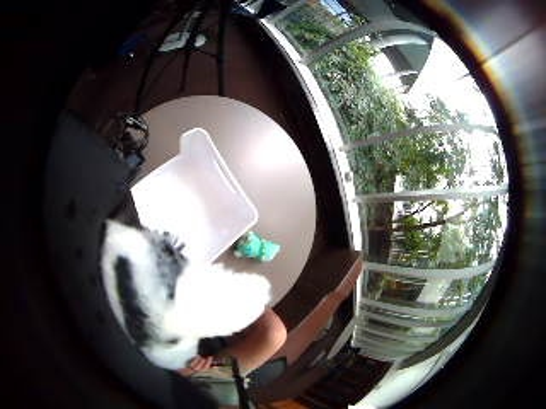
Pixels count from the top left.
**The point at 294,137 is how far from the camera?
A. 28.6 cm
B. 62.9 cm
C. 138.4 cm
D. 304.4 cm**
C. 138.4 cm

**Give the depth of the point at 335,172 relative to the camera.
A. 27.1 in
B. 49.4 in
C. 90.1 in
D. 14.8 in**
B. 49.4 in

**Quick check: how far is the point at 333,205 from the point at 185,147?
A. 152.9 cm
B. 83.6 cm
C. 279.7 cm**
A. 152.9 cm

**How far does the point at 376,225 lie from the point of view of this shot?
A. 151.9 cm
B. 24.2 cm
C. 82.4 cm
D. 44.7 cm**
A. 151.9 cm

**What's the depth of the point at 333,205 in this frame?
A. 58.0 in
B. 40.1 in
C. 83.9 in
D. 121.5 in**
A. 58.0 in

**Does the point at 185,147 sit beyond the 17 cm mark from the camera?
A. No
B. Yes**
B. Yes

